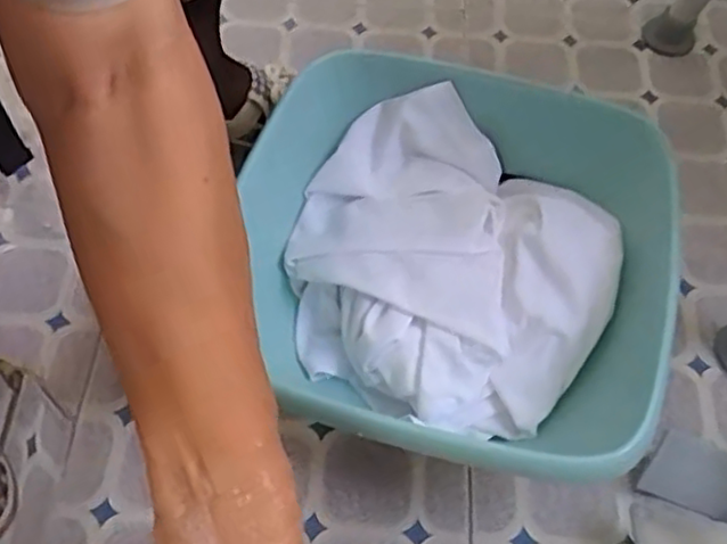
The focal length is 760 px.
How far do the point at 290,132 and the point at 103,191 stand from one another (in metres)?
0.350

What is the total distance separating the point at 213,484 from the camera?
0.318m

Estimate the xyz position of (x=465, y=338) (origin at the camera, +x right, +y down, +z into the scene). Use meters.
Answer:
(0.076, 0.050, 0.568)

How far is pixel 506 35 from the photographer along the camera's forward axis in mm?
836

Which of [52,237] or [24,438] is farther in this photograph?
[52,237]

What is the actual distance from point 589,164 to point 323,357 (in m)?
0.270

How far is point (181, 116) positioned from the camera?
329 mm

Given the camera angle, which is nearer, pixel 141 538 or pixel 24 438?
pixel 24 438

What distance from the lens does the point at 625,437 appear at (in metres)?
0.480

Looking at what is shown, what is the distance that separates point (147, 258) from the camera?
32.3cm

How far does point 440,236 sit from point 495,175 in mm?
89

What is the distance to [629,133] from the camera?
61.5cm

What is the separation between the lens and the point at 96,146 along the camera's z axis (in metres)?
0.324

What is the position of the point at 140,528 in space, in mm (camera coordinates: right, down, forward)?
(-159, 183, 545)

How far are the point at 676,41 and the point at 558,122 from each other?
28.1 centimetres

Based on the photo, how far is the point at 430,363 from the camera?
0.562 metres

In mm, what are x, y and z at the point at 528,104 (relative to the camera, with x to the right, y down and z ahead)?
(141, -144, 656)

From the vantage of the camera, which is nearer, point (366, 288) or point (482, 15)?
point (366, 288)

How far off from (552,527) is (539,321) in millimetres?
149

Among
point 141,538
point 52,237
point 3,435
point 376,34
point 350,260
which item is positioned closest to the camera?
point 3,435

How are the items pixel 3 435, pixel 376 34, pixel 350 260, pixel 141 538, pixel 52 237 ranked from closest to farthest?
pixel 3 435
pixel 141 538
pixel 350 260
pixel 52 237
pixel 376 34

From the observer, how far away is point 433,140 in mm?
658

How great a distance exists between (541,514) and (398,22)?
545mm
